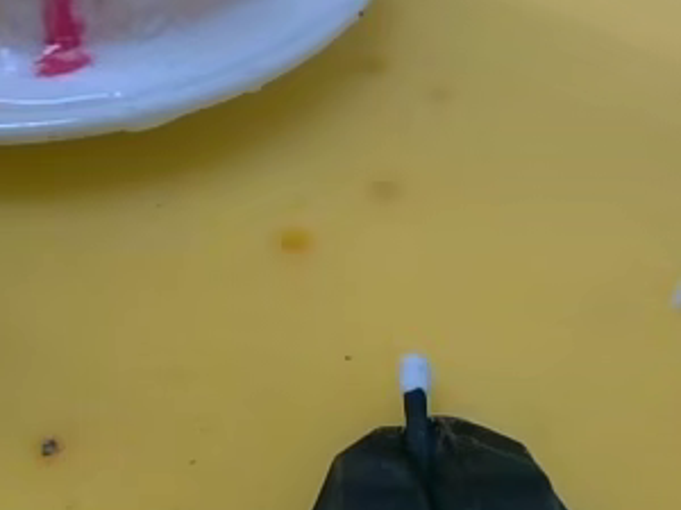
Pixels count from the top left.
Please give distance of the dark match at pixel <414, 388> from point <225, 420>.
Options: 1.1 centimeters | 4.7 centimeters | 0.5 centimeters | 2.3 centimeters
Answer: 2.3 centimeters
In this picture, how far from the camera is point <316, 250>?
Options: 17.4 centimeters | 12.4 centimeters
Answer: 12.4 centimeters
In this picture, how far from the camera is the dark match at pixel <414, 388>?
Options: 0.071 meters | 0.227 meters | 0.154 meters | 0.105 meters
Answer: 0.105 meters
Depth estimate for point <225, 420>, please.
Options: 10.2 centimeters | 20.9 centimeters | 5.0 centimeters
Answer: 10.2 centimeters
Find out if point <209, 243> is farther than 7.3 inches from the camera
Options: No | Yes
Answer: No
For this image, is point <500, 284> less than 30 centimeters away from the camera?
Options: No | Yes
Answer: Yes
